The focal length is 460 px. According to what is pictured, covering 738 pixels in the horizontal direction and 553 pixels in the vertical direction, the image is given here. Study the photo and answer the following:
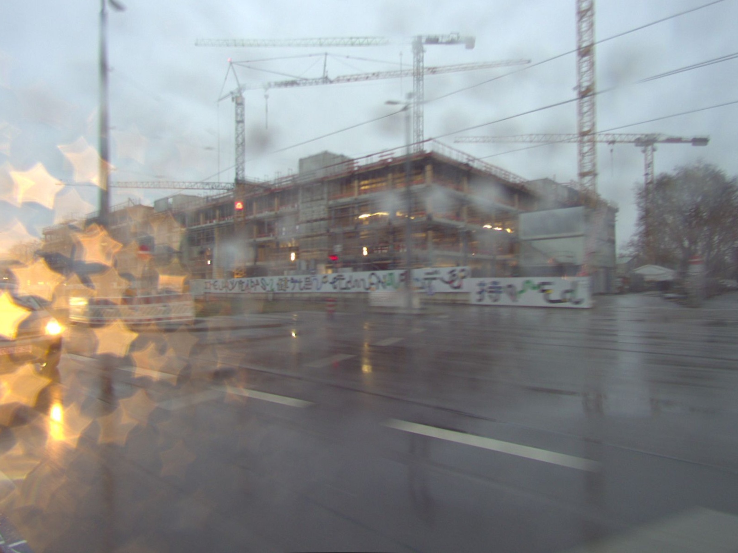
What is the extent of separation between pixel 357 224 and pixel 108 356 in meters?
44.5

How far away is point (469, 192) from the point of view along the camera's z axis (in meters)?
59.6

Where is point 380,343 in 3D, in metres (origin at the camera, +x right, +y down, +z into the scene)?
(0.27, 1.60, 11.27)

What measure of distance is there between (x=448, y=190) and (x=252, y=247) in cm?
3370

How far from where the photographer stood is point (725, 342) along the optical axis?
28.9m

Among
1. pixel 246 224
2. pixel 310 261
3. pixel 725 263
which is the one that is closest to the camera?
pixel 725 263

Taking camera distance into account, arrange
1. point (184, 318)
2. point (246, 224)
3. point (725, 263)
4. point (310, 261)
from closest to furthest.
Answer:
point (184, 318)
point (725, 263)
point (310, 261)
point (246, 224)

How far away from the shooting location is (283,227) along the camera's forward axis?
218 feet

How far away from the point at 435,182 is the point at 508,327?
2376 cm

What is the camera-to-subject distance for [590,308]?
30.8 m

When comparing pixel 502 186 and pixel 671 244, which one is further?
pixel 502 186

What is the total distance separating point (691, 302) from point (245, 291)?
1934 inches

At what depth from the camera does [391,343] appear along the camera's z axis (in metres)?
11.3

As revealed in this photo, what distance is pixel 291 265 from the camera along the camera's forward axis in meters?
66.4

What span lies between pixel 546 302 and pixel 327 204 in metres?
36.7

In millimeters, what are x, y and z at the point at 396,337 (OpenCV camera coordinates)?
(737, 1587, 12370)

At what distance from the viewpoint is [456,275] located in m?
37.8

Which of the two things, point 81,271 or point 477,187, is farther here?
point 477,187

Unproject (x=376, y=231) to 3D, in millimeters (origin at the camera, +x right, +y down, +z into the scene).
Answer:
(831, -5350, 55659)

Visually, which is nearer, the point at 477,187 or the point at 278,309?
the point at 278,309

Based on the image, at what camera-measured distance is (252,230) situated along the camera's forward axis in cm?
7884

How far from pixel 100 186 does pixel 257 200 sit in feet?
189

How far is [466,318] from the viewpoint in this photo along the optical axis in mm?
37326
